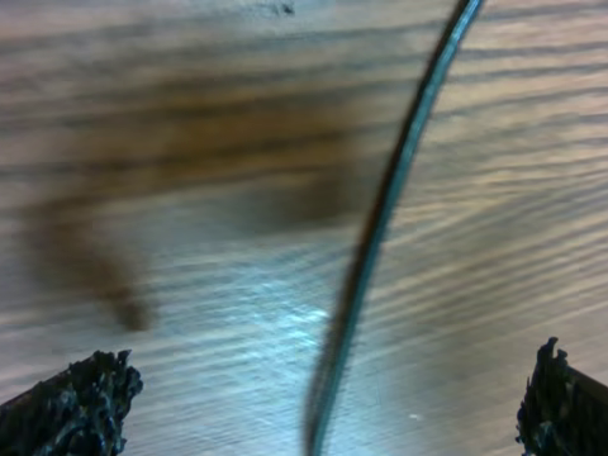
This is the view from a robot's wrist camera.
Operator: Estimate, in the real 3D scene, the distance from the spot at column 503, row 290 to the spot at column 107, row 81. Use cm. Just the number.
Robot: 12.2
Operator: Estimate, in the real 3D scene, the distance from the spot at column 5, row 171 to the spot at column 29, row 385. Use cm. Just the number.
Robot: 5.9
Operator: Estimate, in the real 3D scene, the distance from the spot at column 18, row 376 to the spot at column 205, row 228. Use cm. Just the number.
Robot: 6.6
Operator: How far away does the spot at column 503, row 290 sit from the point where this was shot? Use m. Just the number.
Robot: 0.125
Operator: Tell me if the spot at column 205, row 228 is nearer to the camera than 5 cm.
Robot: nope
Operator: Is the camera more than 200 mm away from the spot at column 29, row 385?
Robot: nope
